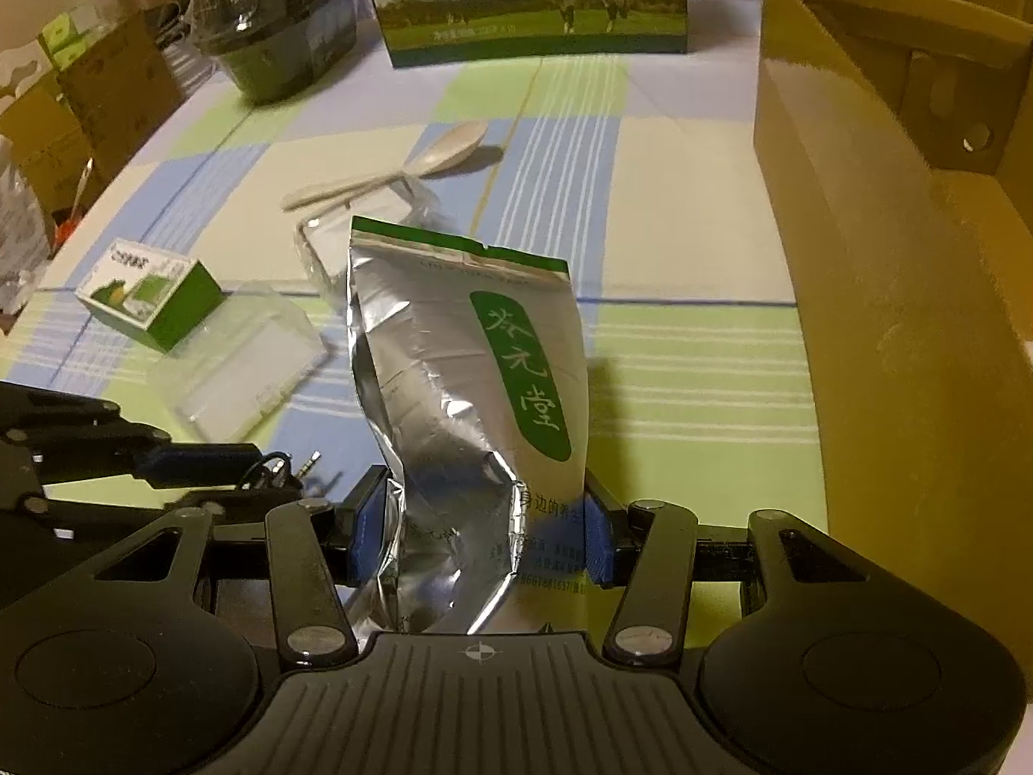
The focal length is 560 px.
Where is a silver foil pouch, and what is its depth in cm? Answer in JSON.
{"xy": [466, 343], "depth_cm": 13.2}
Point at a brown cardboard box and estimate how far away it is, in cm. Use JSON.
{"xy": [918, 120], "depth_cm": 25.6}
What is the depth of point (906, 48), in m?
0.224
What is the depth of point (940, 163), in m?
0.272
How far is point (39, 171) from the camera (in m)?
0.908
